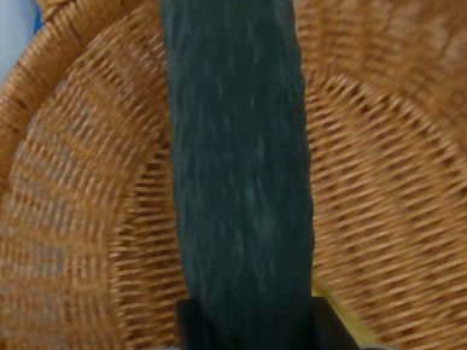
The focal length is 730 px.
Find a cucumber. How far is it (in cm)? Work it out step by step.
Location: (237, 187)
Opposite edges: (176, 213), (311, 203)
Size in the image = √((311 − 176)² + (213 − 203)²) = 135 px
True size ≈ 3.3 cm
Depth = focal length × true size ÷ size in the image = 730 × 3.3 ÷ 135 = 17.8 cm
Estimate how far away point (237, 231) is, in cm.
17.5
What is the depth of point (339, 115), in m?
0.313
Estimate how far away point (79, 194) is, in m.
0.315
